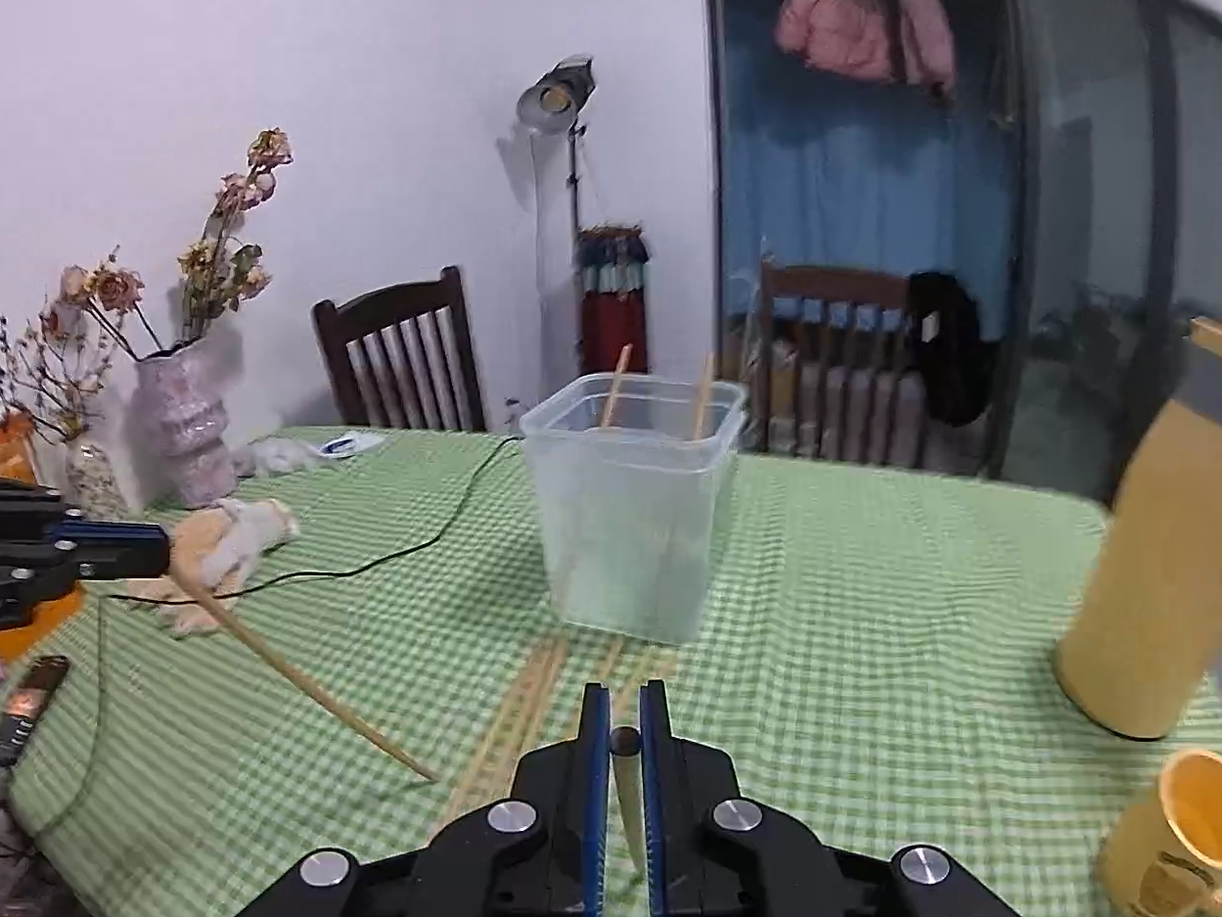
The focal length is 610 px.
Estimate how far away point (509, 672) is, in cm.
45.2
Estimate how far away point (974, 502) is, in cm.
66.0
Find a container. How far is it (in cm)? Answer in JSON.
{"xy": [631, 494], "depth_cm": 41.5}
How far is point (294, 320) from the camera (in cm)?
100.2
